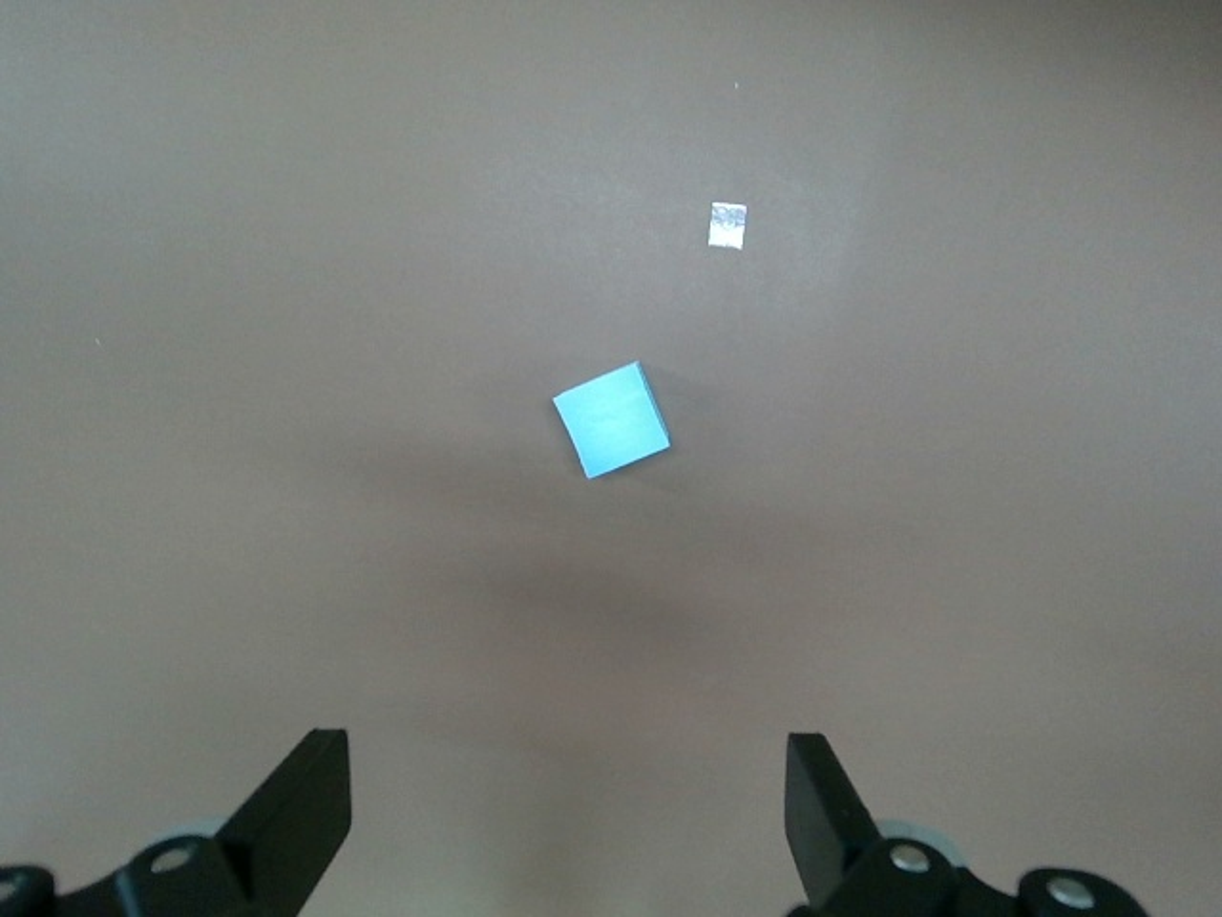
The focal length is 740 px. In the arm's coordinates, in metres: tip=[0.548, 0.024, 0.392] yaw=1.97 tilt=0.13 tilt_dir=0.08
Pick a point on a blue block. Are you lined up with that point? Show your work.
Blue block: at (613, 419)
Going straight down, the gripper lands at: (621, 452)
Offset right in the picture ≈ -0.006 m
Offset up in the picture ≈ 0.023 m
Picture right, in the arm's axes = (cos(yaw), sin(yaw)) = (cos(1.97), sin(1.97)) = (-0.389, 0.921)
Picture up, in the arm's axes = (-sin(yaw), cos(yaw)) = (-0.921, -0.389)
Move = offset right * picture right + offset up * picture up = -0.006 * (-0.389, 0.921) + 0.023 * (-0.921, -0.389) = (-0.019, -0.014) m
New position = tip + move = (0.548, 0.024) + (-0.019, -0.014) = (0.529, 0.010) m
Length of the move = sqrt((-0.019)^2 + (-0.014)^2) = 0.024 m
Lined up (within 0.02 m)? 0.024 >= 0.02, so no
